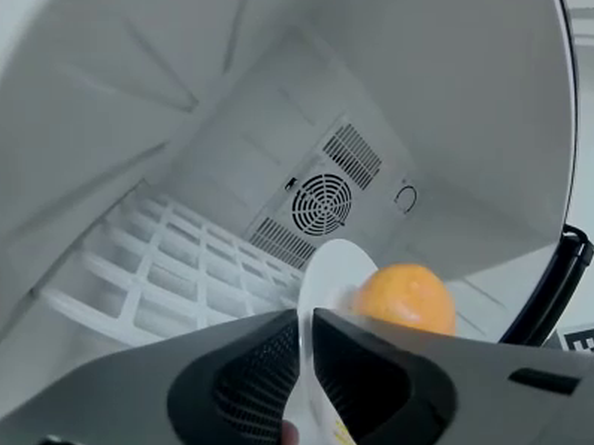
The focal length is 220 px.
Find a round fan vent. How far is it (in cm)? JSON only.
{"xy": [323, 203], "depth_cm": 26.7}
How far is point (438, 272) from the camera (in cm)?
28.8
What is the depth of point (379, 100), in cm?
25.1
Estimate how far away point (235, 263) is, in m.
0.178
